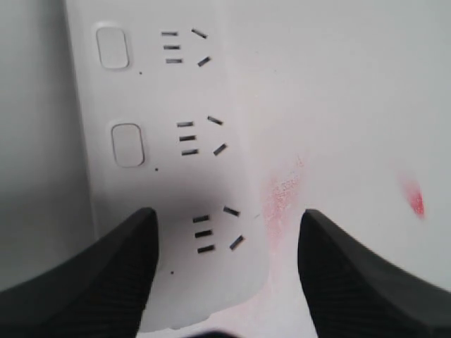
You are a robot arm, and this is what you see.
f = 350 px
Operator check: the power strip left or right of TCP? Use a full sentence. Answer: The lateral correction needed for the power strip is to the left.
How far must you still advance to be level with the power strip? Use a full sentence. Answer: The forward distance from the fingertips along the approach axis to the power strip is 3.5 centimetres.
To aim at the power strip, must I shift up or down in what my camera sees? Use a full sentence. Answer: To aim directly at the power strip, the end effector must shift, in its own camera frame, up.
